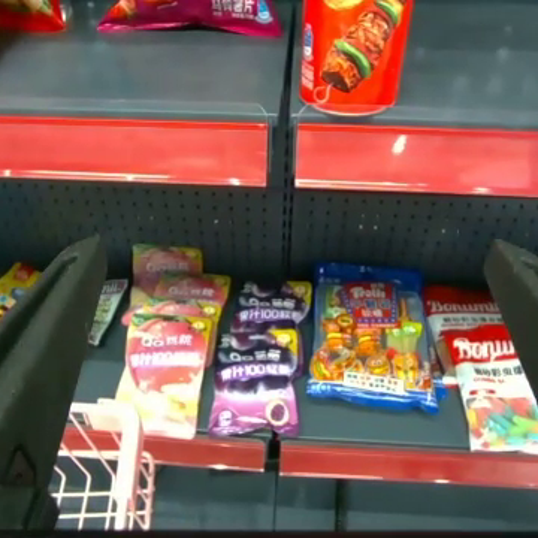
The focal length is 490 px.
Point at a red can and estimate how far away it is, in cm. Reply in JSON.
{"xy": [354, 29], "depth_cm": 27.2}
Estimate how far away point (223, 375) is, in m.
0.631
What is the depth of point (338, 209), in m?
0.701
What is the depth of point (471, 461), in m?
0.573
